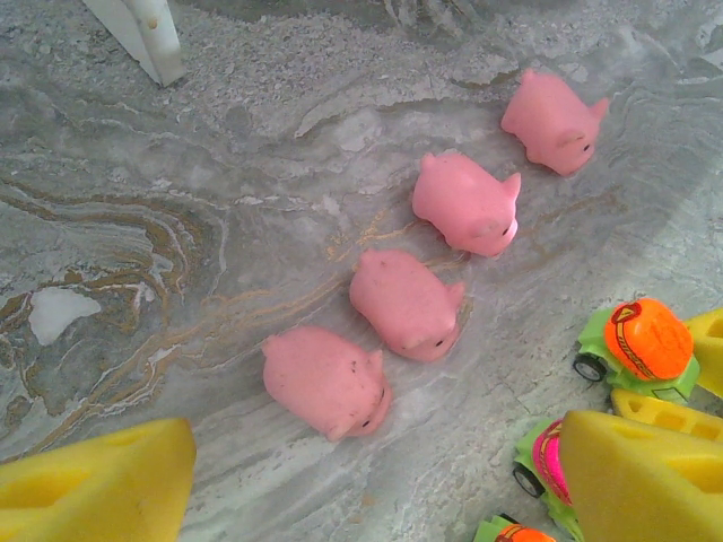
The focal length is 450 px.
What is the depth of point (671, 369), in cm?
16.5
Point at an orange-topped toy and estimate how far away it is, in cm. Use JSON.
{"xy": [636, 344], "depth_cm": 16.4}
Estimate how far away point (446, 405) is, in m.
0.18
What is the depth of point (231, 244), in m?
0.17
